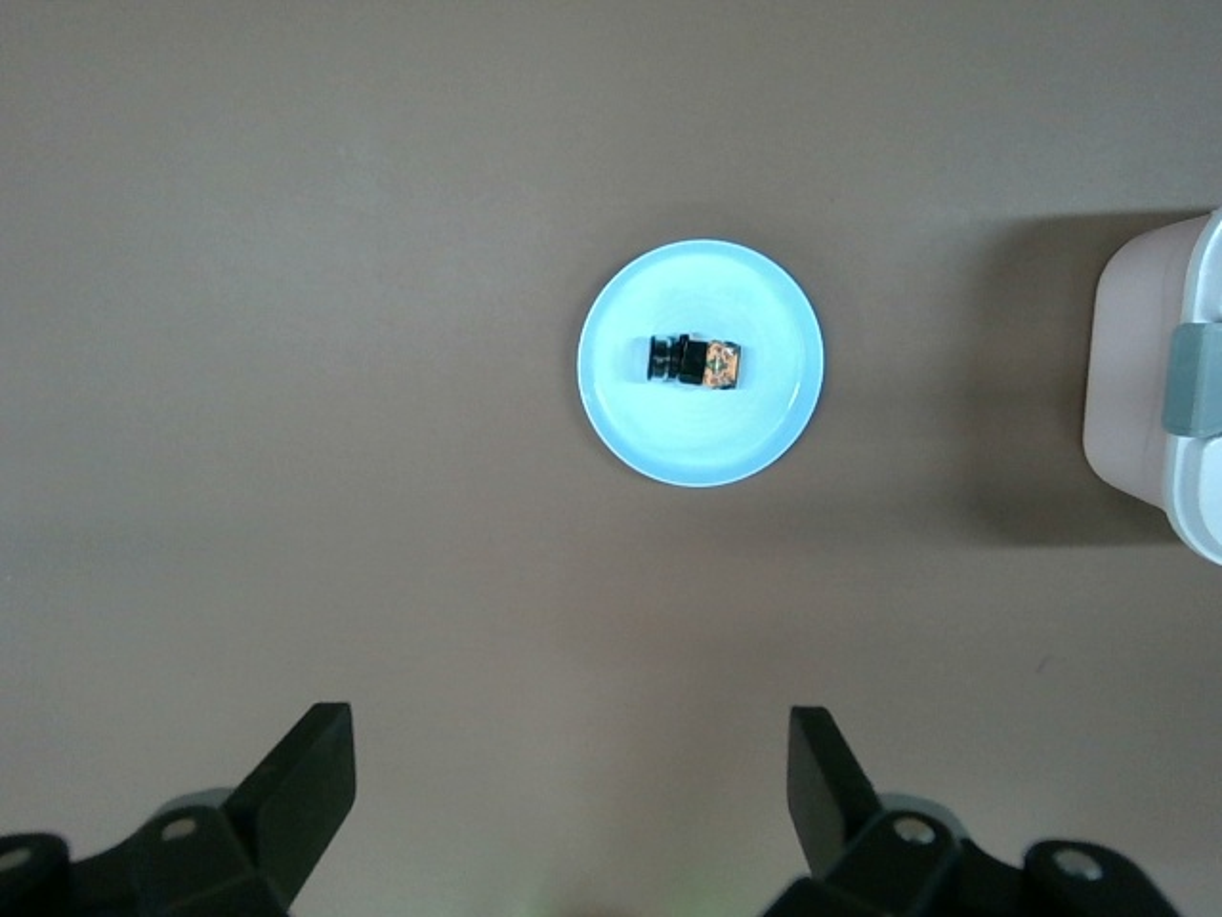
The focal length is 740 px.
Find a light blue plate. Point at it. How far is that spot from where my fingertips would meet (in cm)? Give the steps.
Where the fingertips would meet: at (570, 746), depth: about 16.4 cm
Light blue plate: at (701, 287), depth: about 56.0 cm
Ahead = object depth - fingertip depth = 56.0 - 16.4 = 39.6 cm
Right of the fingertips: about 7.4 cm
Down from the fingertips: about -19.8 cm
Distance = sqrt(ahead^2 + right^2 + down^2) = sqrt(39.6^2 + 7.4^2 + (-19.8)^2) = 44.9 cm
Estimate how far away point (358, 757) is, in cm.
65.4
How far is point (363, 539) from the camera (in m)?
0.61
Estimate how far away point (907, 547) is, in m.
0.60
